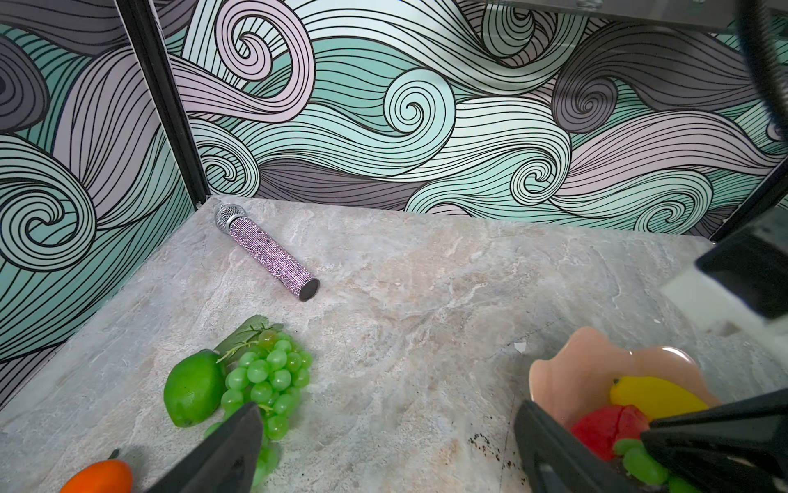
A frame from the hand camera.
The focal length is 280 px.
How far must I push the gripper forward so the fingertips line up with the dented yellow fruit near (660, 399)? Roughly is fine.
Answer:
approx. 4 inches
The sparkly purple microphone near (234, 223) - right of the hand or not? (yes/no)
Answer:
no
how far do I still have to push forward to be even with the sparkly purple microphone
Roughly is fine.
Answer:
approx. 14 inches
Check whether the dented yellow fruit near (660, 399) lies right of the TCP. (yes/no)
Answer:
yes
